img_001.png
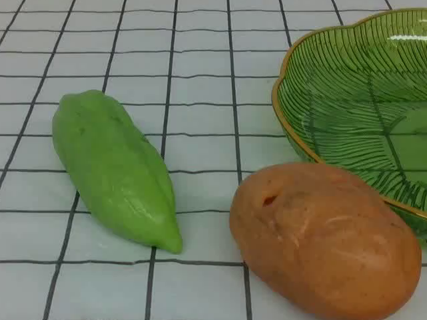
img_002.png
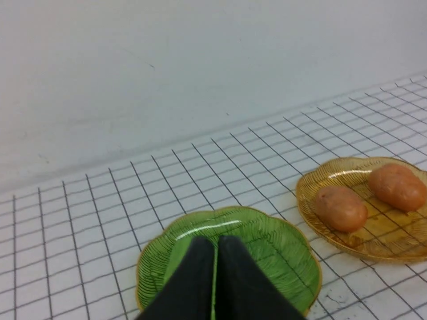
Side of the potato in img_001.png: right.
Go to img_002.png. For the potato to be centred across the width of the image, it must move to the left.
